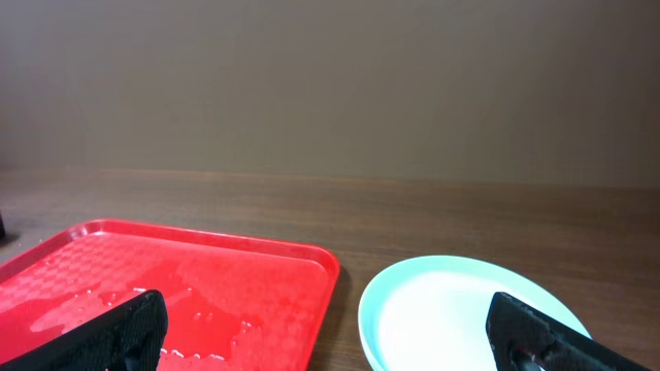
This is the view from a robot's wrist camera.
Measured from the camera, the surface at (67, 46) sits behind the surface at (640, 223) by 18.4 centimeters.
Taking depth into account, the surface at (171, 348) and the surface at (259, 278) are 11.1 centimeters apart.
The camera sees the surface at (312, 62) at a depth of 56.4 centimeters.
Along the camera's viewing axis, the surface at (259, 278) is 38.2 centimeters out.
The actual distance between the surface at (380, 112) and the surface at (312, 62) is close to 14.2 centimeters.
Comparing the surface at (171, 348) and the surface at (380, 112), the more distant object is the surface at (380, 112).
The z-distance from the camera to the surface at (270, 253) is 42.3 centimeters.
